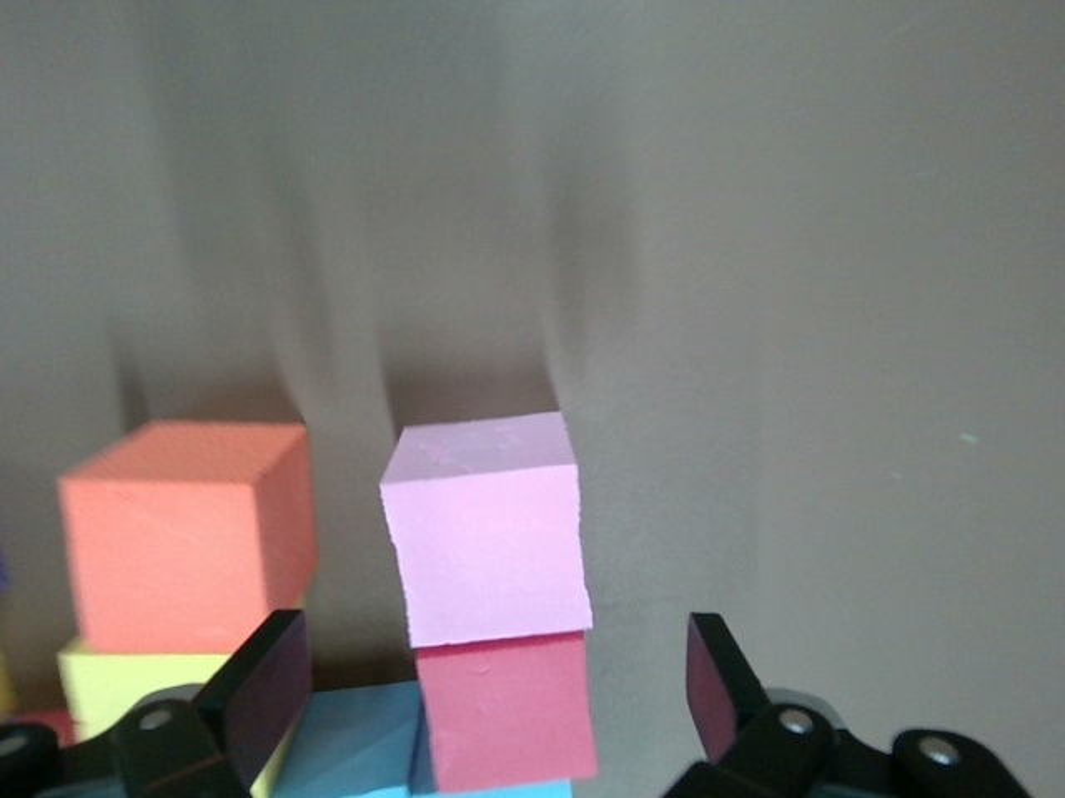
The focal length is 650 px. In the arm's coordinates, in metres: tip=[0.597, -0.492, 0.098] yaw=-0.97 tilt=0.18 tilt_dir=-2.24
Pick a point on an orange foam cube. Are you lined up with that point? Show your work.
Orange foam cube: at (187, 531)
Spot straight below the gripper: (497, 566)
Offset right in the picture ≈ -0.096 m
Offset up in the picture ≈ 0.015 m
Picture right, in the arm's axes = (cos(yaw), sin(yaw)) = (cos(-0.97), sin(-0.97)) = (0.565, -0.825)
Picture up, in the arm's axes = (-sin(yaw), cos(yaw)) = (0.825, 0.565)
Move = offset right × picture right + offset up × picture up = -0.096 × (0.565, -0.825) + 0.015 × (0.825, 0.565) = (-0.042, 0.088) m
New position = tip + move = (0.597, -0.492) + (-0.042, 0.088) = (0.555, -0.404) m
Length of the move = √((-0.042)² + 0.088²) = 0.098 m
Lined up (within 0.02 m)? 0.098 ≥ 0.02, so no
